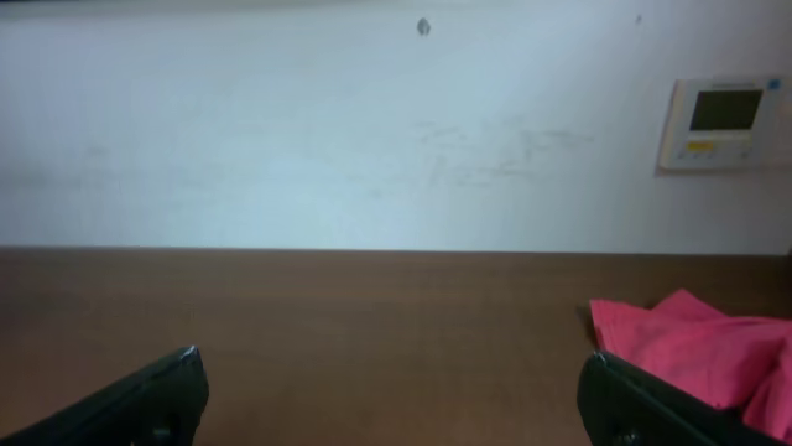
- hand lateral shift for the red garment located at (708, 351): right 282 mm
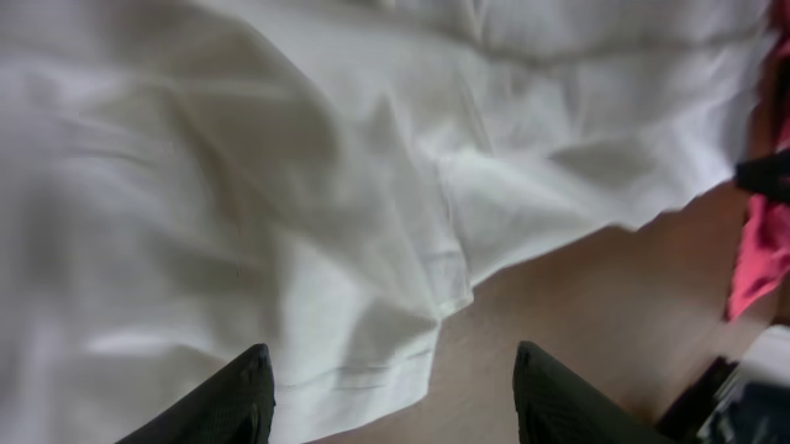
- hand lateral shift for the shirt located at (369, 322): left 11 mm
